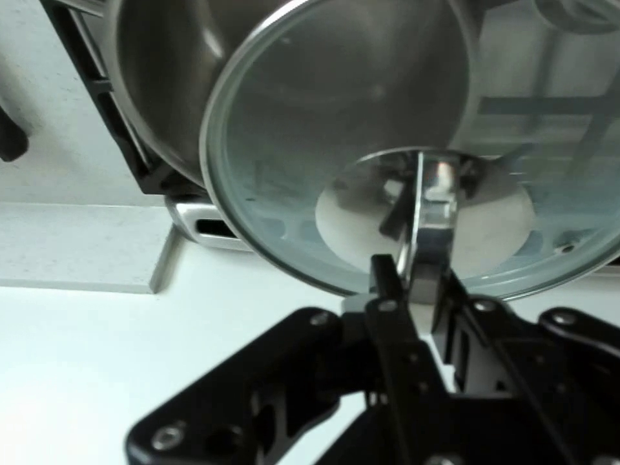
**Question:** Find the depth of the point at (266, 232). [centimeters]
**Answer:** Roughly 20.3 centimetres.

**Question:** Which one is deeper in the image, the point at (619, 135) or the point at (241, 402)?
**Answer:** The more distant is the point at (619, 135).

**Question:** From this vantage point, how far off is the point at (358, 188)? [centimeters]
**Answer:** Looks like 17.3 centimetres.

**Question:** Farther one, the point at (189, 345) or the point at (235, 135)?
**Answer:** The point at (189, 345) is the more distant one.

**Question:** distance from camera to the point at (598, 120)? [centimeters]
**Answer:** Estimated at 15.9 centimetres.

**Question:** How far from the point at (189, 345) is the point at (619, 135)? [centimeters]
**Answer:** Approximately 38.4 centimetres.

